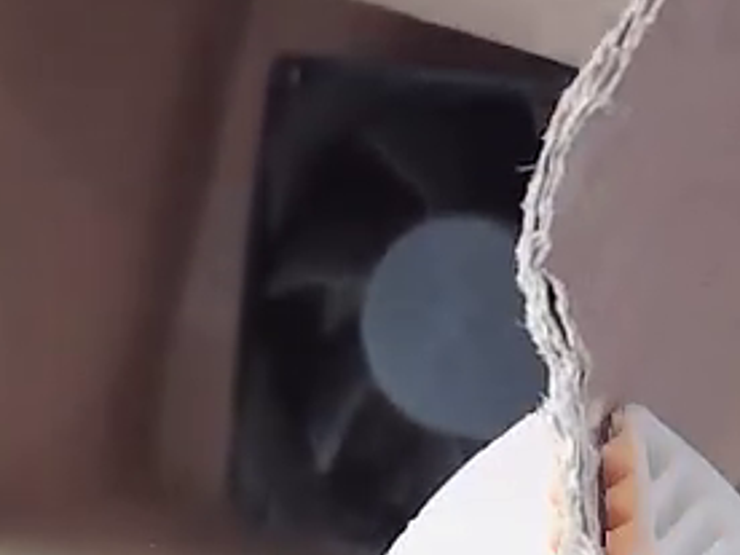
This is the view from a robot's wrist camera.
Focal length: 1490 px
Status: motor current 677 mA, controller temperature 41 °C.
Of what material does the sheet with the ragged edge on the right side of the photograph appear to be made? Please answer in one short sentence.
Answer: The sheet appears to be made of cardboard.
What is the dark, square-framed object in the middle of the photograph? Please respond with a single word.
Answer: Fan
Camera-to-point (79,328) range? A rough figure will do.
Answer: 12 inches.
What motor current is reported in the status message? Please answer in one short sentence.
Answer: The reported motor current is 677 mA.
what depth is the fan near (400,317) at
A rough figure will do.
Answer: 11 inches.
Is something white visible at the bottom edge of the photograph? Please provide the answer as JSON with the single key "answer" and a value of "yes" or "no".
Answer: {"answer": "yes"}
